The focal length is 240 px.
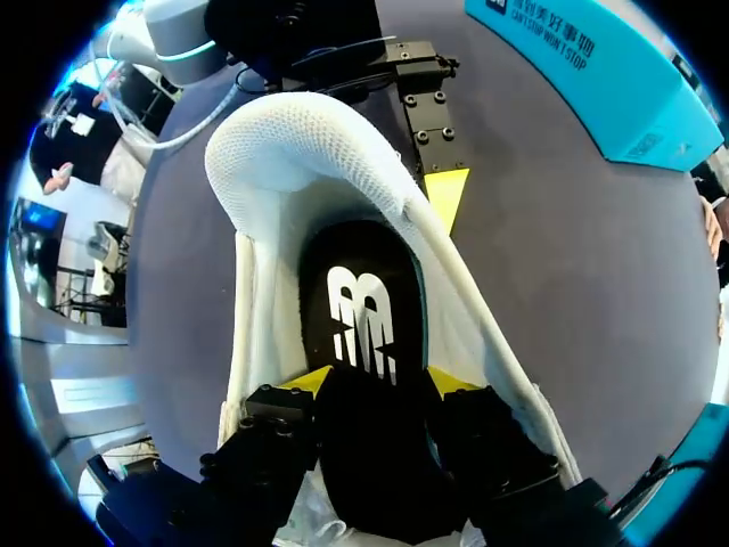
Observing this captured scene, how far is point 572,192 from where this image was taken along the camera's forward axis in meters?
0.132

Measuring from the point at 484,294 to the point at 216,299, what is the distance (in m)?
0.206

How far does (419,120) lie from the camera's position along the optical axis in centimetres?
8.9

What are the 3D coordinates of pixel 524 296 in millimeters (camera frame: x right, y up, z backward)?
(91, -10, -131)

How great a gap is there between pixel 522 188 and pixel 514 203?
1.6 centimetres

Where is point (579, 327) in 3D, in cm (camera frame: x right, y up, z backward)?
(13.6, -3.3, -12.0)

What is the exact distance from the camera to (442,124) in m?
0.088

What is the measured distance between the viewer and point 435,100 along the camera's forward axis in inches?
3.39

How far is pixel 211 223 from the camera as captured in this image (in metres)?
0.183

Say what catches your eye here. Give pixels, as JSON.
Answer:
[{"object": "shoe", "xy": [273, 158]}, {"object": "black insole", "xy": [366, 295]}]

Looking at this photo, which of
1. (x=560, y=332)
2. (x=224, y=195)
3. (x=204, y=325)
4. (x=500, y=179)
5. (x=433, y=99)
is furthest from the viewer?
(x=204, y=325)

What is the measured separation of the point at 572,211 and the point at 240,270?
0.667 ft

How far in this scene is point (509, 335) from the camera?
0.427 ft

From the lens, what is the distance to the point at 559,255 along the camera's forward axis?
0.425 feet

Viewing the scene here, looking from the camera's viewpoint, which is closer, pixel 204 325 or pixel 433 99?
pixel 433 99

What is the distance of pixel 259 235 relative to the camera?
0.225ft

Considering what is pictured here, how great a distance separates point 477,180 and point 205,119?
0.381m

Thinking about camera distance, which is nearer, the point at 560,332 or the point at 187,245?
the point at 560,332
